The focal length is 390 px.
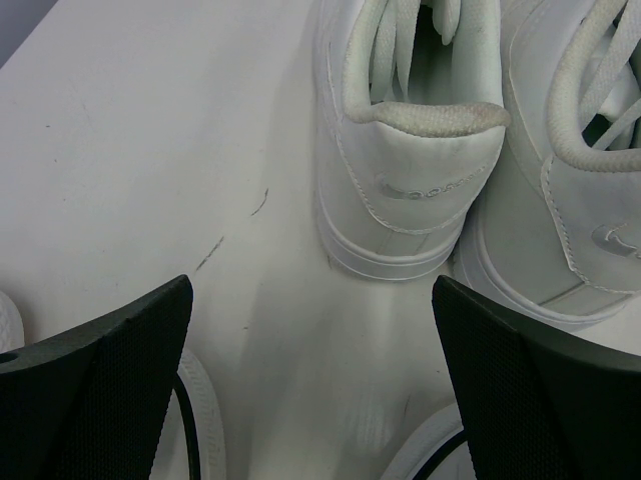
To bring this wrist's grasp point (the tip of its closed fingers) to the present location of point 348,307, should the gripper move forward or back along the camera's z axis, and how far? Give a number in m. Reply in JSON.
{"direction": "forward", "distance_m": 0.051}

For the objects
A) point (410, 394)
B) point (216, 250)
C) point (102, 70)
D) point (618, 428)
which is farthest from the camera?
point (102, 70)

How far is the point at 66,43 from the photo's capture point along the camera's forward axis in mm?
289

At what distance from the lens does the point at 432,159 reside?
0.383ft

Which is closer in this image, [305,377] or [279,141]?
[305,377]

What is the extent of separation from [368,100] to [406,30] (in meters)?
0.041

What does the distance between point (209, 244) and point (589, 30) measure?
19.4cm

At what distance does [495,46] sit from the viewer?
0.155 m

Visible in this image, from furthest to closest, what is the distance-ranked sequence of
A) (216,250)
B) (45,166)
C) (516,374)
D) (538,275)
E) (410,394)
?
(45,166)
(216,250)
(410,394)
(538,275)
(516,374)

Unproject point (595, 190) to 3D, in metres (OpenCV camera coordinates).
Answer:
(0.079, -0.015, 0.112)

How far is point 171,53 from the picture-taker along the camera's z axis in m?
0.285

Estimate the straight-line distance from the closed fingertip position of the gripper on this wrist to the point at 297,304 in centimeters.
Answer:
5.5

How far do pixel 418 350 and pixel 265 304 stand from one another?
79 millimetres

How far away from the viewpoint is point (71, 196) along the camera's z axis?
0.231 m

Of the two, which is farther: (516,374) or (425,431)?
(425,431)

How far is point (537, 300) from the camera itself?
165mm

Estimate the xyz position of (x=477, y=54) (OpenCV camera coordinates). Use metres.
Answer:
(0.062, -0.075, 0.156)

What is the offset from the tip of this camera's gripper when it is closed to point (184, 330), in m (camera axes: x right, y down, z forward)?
(-0.046, 0.014, -0.007)

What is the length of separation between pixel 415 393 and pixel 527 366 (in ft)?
0.349

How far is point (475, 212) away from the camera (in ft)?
0.609

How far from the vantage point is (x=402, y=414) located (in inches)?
7.01

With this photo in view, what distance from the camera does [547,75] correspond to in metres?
0.143

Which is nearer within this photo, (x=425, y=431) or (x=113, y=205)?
(x=425, y=431)

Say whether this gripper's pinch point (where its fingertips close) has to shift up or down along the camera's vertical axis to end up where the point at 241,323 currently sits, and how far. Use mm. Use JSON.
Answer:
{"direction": "down", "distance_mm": 23}

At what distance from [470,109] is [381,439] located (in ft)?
0.463

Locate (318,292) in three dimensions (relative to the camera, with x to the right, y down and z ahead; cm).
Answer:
(-0.1, 2.6, 20.4)

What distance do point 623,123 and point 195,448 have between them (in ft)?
0.686
